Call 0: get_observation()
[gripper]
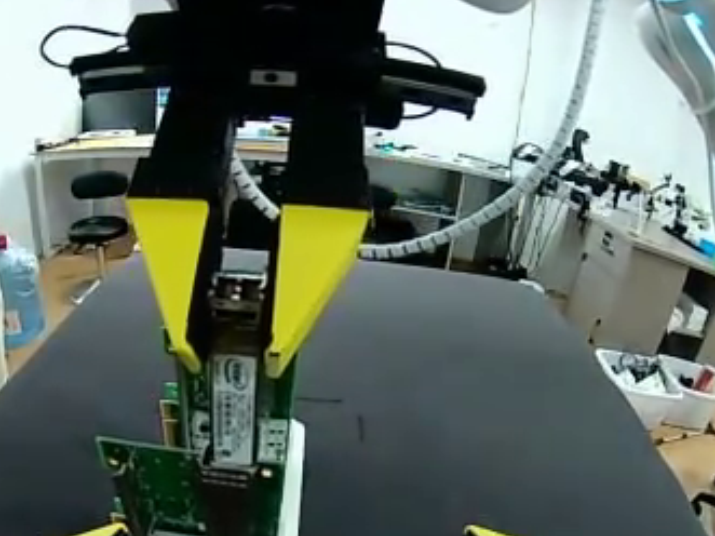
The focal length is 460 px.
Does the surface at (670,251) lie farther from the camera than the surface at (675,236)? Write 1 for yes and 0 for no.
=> 0
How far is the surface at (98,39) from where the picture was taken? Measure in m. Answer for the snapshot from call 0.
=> about 2.67 m
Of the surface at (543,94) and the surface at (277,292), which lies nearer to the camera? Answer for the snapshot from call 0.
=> the surface at (277,292)
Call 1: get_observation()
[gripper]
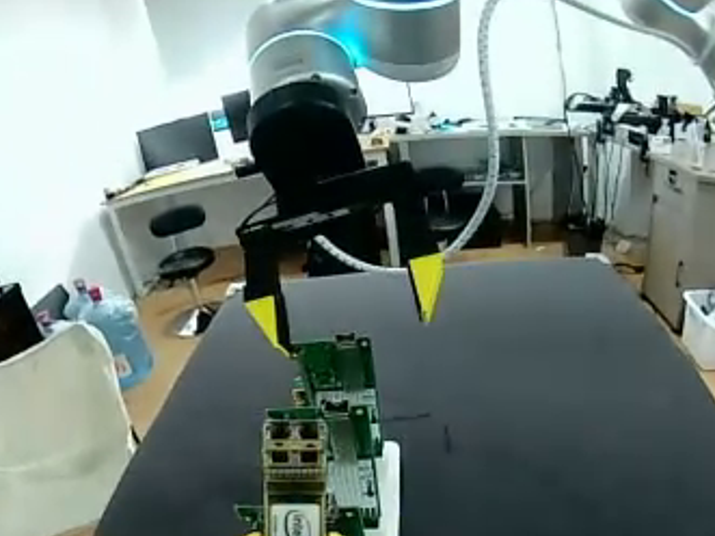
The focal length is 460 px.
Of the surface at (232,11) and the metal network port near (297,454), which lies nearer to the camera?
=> the metal network port near (297,454)
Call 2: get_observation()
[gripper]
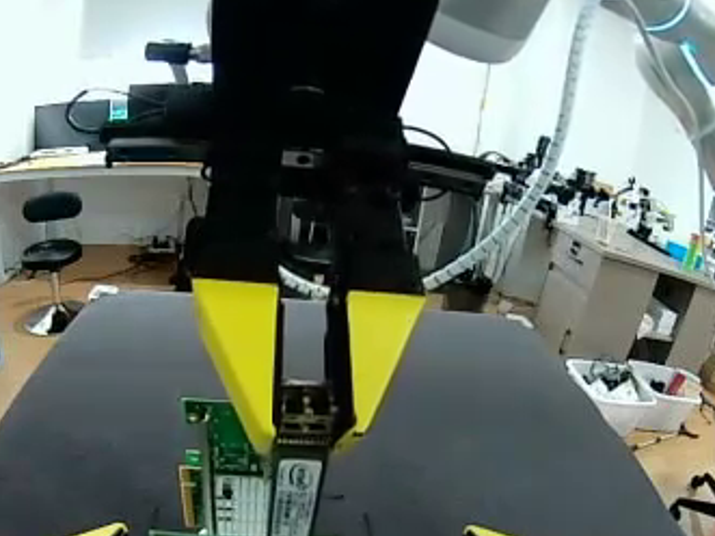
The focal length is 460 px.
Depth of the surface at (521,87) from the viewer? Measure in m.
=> about 2.88 m
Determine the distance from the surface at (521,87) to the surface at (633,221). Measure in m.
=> about 1.15 m
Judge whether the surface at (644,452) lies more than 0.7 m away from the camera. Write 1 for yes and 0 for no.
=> 1
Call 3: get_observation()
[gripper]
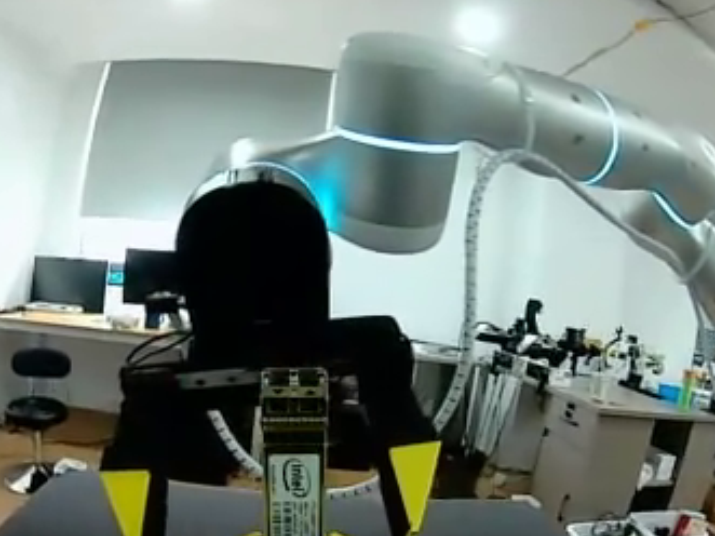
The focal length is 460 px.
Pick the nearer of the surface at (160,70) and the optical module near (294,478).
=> the optical module near (294,478)
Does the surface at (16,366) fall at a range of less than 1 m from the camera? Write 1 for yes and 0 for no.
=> 0
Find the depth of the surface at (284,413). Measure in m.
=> about 0.09 m
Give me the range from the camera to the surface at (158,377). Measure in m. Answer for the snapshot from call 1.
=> about 1.95 m
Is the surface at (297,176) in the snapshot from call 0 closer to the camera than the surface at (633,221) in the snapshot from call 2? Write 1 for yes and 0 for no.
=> 1
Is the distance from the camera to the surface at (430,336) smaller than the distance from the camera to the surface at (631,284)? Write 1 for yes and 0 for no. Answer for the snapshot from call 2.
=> 1
